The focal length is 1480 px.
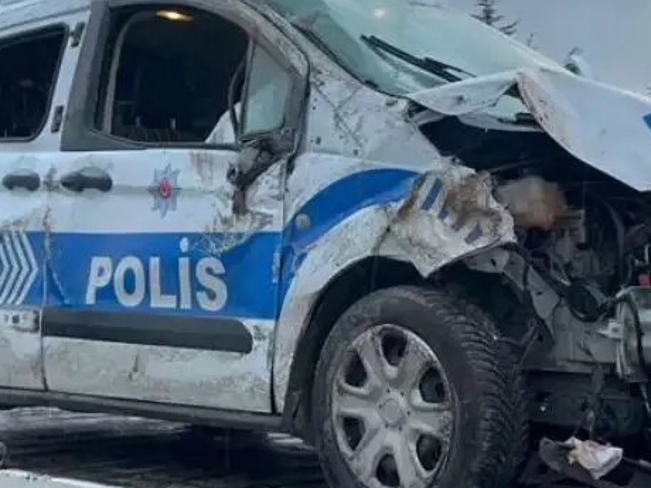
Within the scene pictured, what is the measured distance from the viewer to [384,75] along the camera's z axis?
14.8 ft

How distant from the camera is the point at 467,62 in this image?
4.98m

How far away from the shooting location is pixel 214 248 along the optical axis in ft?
15.3

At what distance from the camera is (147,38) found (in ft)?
17.6

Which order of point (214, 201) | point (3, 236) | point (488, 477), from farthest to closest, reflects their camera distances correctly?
point (3, 236)
point (214, 201)
point (488, 477)

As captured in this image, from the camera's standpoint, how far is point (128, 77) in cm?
539

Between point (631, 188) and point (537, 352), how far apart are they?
53cm

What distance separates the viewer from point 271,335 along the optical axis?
449 cm

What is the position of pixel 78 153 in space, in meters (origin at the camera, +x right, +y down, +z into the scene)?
(-0.88, -0.32, 5.25)

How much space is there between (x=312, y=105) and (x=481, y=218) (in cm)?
76

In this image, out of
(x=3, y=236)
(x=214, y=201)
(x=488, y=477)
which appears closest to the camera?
(x=488, y=477)

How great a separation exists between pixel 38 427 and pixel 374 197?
3.37 metres

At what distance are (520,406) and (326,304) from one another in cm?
72

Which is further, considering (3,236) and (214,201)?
(3,236)

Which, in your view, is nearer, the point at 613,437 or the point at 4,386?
the point at 613,437

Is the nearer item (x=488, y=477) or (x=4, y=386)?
(x=488, y=477)

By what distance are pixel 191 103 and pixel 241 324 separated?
1.16 meters

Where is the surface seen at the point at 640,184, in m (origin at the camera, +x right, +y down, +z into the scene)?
(0.82, -0.15, 3.84)

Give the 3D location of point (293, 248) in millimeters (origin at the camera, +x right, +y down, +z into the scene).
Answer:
(-95, 12, 4429)

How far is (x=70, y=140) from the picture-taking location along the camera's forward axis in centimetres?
534

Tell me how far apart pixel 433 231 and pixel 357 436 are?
64 centimetres

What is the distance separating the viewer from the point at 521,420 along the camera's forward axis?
3982mm

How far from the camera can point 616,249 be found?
417 centimetres
